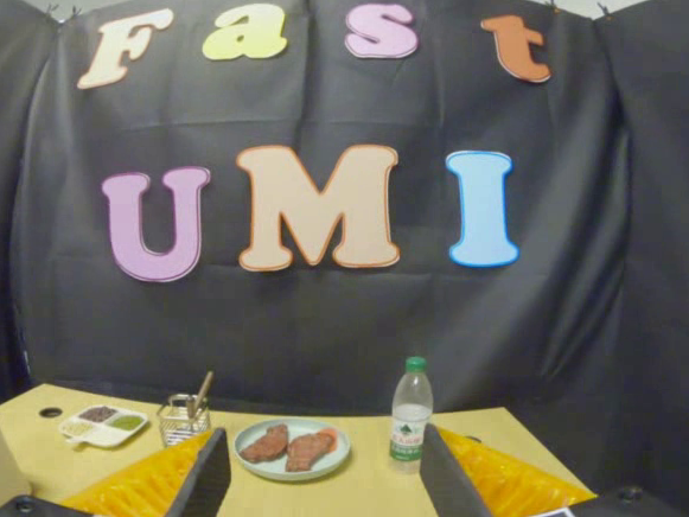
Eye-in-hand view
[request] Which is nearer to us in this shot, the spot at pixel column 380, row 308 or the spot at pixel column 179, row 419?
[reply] the spot at pixel column 179, row 419
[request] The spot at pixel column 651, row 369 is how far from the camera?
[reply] about 69.7 cm
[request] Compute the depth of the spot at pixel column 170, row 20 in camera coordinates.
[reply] about 83.2 cm
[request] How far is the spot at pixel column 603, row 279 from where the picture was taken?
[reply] about 81.7 cm
